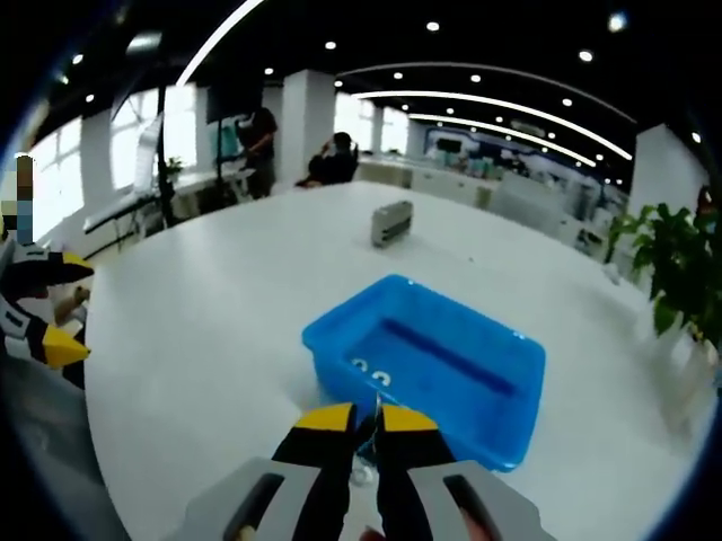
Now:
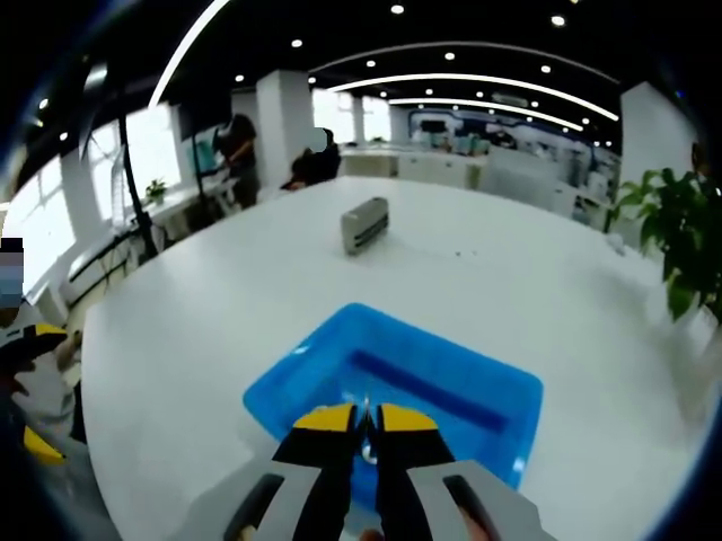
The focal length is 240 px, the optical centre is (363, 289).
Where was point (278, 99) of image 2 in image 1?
[303, 98]
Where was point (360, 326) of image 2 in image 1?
[398, 295]
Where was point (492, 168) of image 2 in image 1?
[503, 193]
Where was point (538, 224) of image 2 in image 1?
[541, 247]
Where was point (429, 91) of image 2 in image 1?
[450, 111]
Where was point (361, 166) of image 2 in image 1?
[375, 175]
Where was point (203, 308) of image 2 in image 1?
[233, 274]
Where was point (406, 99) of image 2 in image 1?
[427, 115]
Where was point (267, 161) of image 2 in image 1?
[284, 157]
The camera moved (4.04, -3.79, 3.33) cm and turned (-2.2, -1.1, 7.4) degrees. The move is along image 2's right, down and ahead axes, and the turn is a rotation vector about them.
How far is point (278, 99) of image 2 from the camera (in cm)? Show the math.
Same point in image 1: (303, 98)
Lens distortion: too large to triangulate
Depth by eye ≈ 241.5 cm
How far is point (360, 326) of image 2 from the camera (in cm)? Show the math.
Same point in image 1: (398, 295)
Lens distortion: small
With the camera's turn undone = (398, 295) rotated by (2.2, 1.1, -7.4) degrees = (403, 281)
Parallax in y = 281 − 326 = -45 px
Pixels from centre = 281 − 289 = -8 px
Depth = (focal length × move down − pixels from centre × move ahead) / parallax = (240 × (-3.79) − (-8) × 3.33) / (-45) = (-909.6 − (-26.64)) / (-45) = -882.96 / (-45) = 19.6 cm
